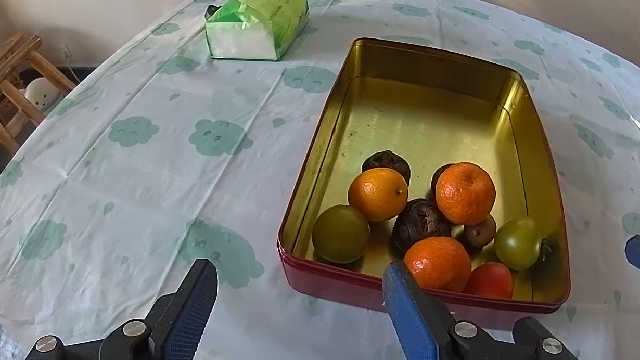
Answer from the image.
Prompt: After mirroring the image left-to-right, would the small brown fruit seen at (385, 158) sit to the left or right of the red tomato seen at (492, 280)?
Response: right

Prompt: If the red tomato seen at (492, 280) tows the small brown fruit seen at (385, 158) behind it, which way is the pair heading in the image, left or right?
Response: right

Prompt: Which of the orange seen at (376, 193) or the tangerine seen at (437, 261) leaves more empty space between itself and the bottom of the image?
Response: the orange

